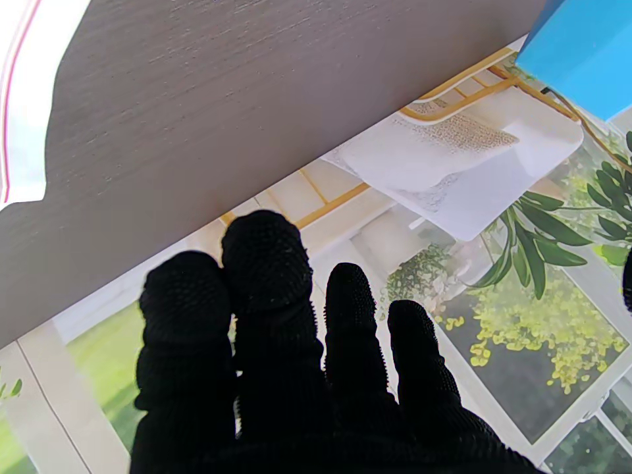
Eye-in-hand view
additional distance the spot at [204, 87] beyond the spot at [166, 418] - 6 inches
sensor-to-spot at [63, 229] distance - 11 inches
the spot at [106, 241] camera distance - 14 inches
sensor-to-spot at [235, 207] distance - 19 inches
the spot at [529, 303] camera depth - 16 inches
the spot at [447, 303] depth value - 16 inches
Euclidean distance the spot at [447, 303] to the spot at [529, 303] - 4 inches
